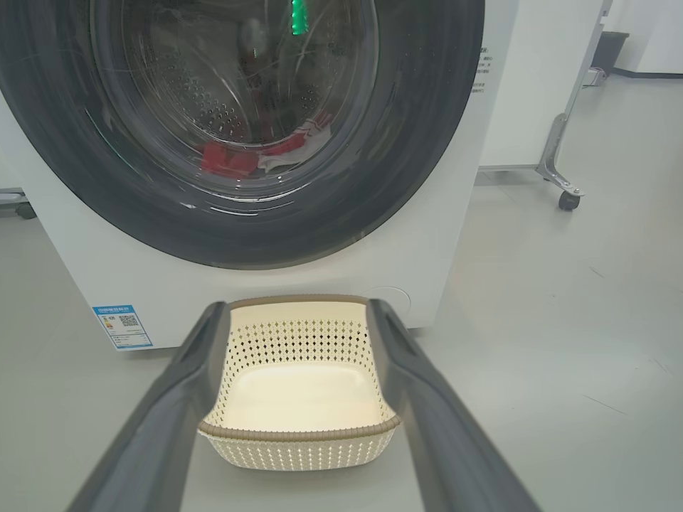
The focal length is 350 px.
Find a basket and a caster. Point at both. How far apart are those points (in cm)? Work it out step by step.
Basket: at (300, 418), depth ~ 52.9 cm
Caster: at (568, 201), depth ~ 99.3 cm
Difference in the image plane ~ 89.9 cm
Depth difference = 99.3 - 52.9 = 46.4 cm
Straight-line distance = sqrt(difference in the image plane**2 + depth difference**2) = sqrt(89.9**2 + 46.4**2) = 101.2 cm
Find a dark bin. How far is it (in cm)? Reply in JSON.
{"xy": [610, 45], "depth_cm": 220.3}
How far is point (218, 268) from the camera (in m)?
0.505
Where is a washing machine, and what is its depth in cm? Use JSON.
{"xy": [240, 137], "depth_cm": 45.6}
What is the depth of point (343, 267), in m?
0.522
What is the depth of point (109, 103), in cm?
37.8
